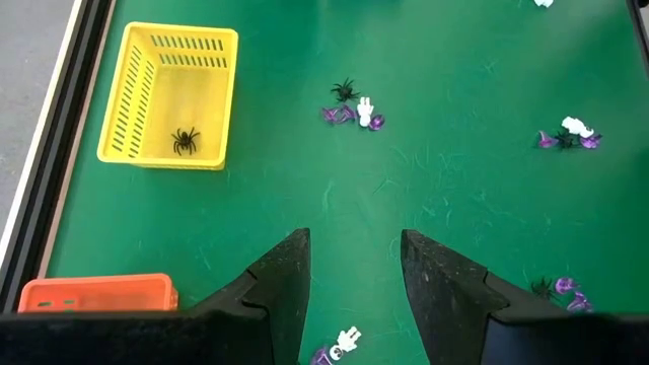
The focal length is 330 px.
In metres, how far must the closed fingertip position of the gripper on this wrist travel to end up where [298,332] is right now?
0.04

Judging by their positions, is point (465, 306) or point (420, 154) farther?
point (420, 154)

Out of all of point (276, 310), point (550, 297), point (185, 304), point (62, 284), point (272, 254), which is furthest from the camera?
point (550, 297)

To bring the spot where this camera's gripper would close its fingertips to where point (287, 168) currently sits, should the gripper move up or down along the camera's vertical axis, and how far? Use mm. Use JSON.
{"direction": "up", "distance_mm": 38}

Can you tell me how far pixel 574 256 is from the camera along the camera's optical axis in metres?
0.37

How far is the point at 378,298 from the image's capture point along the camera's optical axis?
338 millimetres

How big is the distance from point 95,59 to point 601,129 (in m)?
0.63

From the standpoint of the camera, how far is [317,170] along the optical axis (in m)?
0.37

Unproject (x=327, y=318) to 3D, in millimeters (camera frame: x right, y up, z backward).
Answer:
(0, -133, -328)

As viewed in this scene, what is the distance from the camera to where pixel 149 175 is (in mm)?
351

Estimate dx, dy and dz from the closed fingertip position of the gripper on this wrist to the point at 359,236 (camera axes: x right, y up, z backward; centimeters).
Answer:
(2.5, -3.6, -24.4)

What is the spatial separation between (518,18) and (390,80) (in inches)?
8.75

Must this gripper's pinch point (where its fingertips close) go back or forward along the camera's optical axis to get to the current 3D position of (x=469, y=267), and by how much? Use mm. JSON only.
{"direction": "back", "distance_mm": 33}

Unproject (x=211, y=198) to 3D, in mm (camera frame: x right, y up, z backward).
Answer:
(-123, -13, -350)

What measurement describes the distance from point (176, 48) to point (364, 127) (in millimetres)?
227

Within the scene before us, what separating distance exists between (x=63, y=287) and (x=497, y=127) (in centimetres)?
48.4

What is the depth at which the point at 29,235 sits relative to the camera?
0.32 meters

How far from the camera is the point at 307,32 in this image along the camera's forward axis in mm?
419

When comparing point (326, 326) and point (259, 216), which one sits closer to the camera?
point (326, 326)

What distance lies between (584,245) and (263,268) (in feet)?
1.43

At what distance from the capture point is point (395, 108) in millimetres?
400

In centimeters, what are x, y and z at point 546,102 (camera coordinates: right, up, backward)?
(28.6, 10.8, -42.4)

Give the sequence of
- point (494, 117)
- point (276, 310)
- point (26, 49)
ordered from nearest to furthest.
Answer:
point (276, 310) < point (494, 117) < point (26, 49)

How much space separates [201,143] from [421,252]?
0.33 meters

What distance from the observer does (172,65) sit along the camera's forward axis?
14.99 inches

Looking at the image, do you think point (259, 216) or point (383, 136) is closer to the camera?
point (259, 216)

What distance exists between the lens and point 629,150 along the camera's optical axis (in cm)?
41.7
